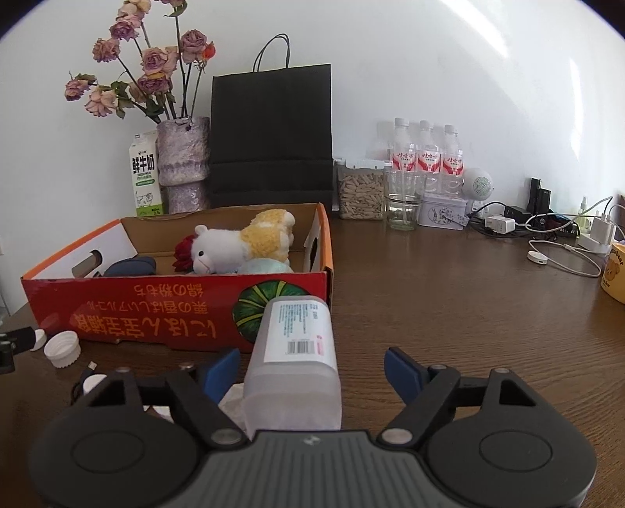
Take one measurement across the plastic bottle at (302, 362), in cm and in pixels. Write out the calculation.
True size ~ 4.0 cm
Edges: (247, 368), (335, 360)
Size in the image = sqrt((335 - 247)**2 + (368 - 360)**2) = 88 px
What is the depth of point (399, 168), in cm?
57.4
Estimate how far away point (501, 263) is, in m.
0.394
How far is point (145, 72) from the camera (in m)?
0.374
